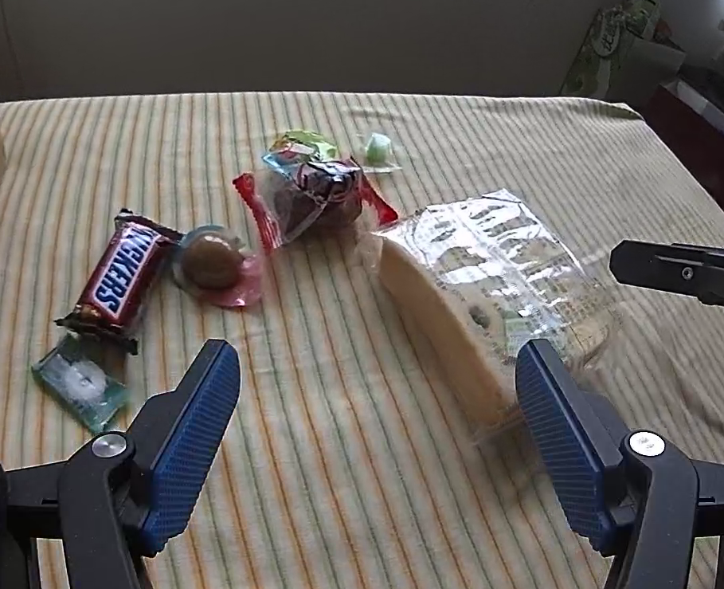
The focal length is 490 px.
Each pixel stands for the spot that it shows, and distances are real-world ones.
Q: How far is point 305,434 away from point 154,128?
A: about 21.5 cm
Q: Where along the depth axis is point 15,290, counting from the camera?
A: about 19.6 cm
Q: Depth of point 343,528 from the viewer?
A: about 17.3 cm
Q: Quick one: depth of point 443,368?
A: about 22.6 cm
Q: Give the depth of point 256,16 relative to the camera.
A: about 61.5 cm
